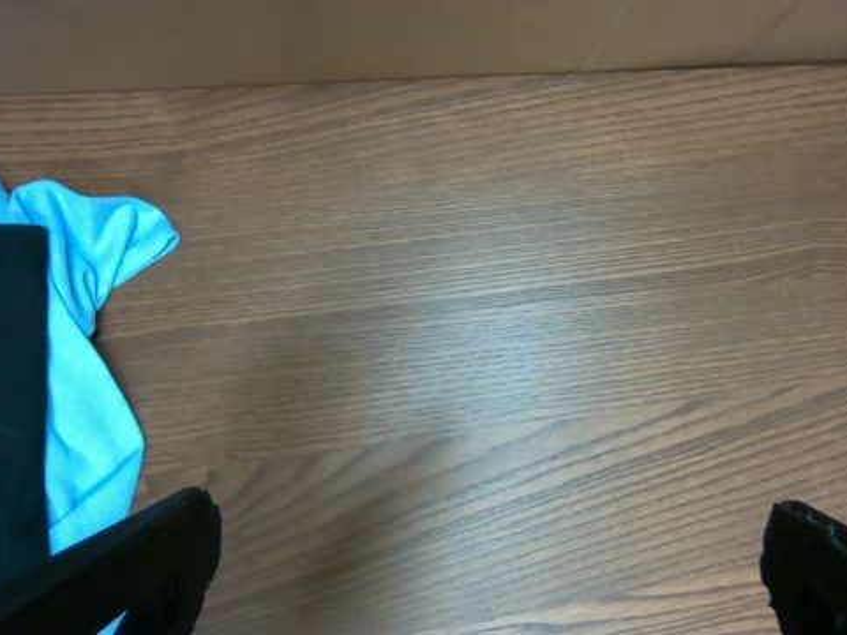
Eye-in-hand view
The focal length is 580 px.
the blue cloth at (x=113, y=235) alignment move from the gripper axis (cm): 23.8 left, then 3.7 down
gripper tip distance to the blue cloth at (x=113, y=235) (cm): 36.2
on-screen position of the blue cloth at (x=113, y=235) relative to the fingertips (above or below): above
